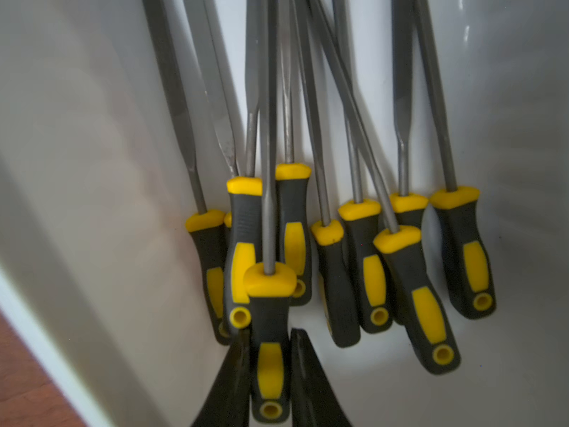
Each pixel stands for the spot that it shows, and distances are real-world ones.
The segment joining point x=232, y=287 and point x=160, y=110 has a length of 2.8 inches.
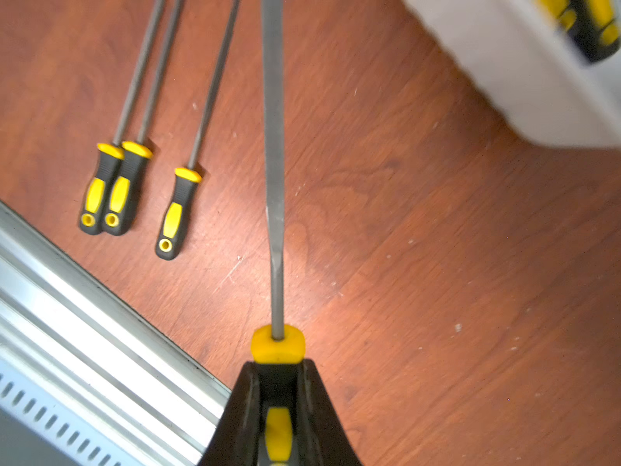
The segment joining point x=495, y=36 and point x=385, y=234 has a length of 4.5 inches.
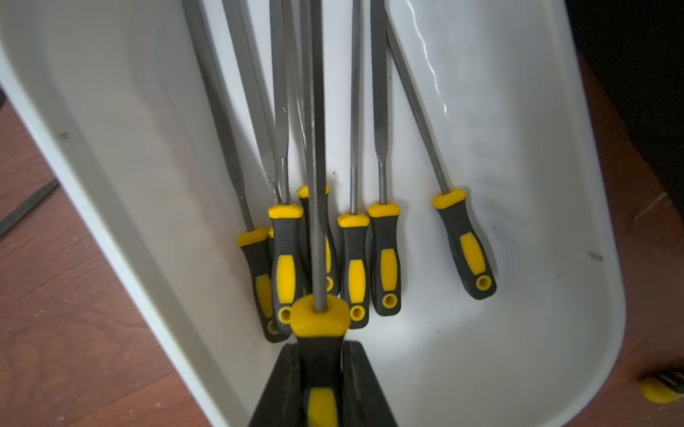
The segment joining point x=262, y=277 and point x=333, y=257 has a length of 1.6 inches.
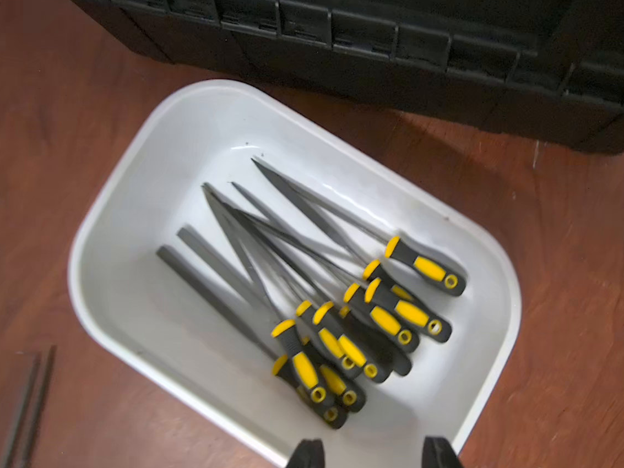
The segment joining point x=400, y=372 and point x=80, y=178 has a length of 10.7 inches.
